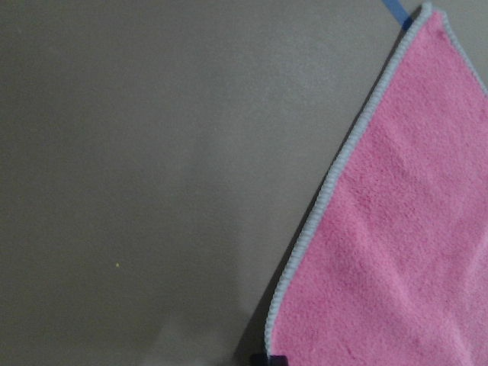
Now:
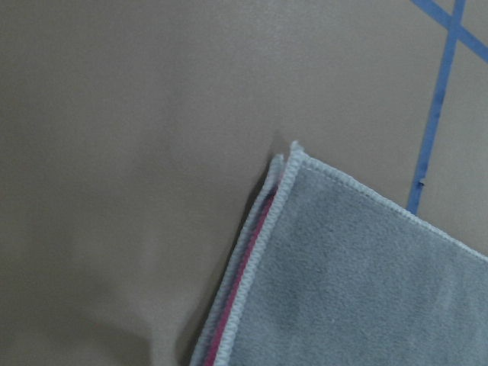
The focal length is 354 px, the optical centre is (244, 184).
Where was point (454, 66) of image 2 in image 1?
out of view
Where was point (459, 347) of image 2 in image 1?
out of view
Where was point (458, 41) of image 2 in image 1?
out of view
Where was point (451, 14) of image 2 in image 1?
out of view
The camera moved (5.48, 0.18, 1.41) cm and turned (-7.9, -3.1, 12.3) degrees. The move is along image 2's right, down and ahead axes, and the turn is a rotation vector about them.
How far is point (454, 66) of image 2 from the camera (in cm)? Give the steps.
Match in image 1: out of view, so can't triangulate
Depth ≈ 23.2 cm
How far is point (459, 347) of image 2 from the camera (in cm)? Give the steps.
Match in image 1: out of view, so can't triangulate
Depth ≈ 24.3 cm
